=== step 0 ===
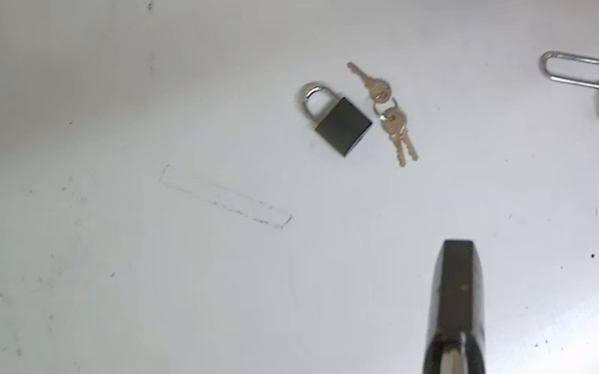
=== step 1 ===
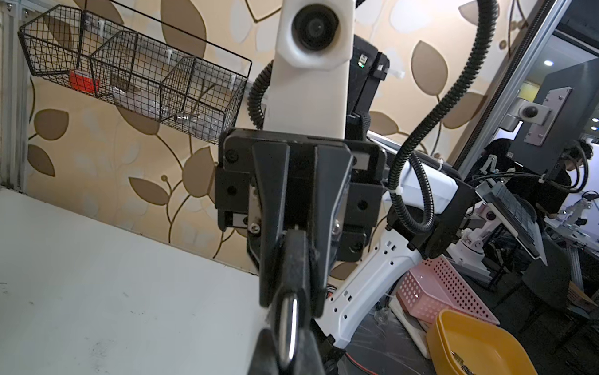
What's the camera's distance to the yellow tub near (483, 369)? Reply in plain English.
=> The z-distance from the camera to the yellow tub near (483, 369) is 77 centimetres.
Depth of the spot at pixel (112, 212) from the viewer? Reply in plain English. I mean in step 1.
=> The estimated depth of the spot at pixel (112, 212) from the camera is 78 centimetres.
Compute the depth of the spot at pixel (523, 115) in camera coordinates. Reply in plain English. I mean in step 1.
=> Seen from the camera, the spot at pixel (523, 115) lies at a depth of 66 centimetres.
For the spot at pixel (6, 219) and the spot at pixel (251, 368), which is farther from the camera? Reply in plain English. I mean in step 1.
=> Between the spot at pixel (6, 219) and the spot at pixel (251, 368), the object deeper in the scene is the spot at pixel (6, 219).
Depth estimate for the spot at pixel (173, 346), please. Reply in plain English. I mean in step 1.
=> Relative to the camera, the spot at pixel (173, 346) sits at a depth of 53 centimetres.
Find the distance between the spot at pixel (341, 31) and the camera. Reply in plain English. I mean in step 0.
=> The photo places the spot at pixel (341, 31) at a depth of 38 centimetres.
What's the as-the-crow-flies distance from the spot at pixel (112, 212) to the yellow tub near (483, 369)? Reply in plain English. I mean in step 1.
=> The direct distance between the spot at pixel (112, 212) and the yellow tub near (483, 369) works out to 103 centimetres.
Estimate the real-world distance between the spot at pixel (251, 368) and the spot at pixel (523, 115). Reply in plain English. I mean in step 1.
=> Taking depth into account, the spot at pixel (251, 368) and the spot at pixel (523, 115) are 79 centimetres apart.
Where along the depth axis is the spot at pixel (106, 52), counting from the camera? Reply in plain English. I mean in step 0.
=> Looking through the camera, the spot at pixel (106, 52) is about 40 centimetres away.
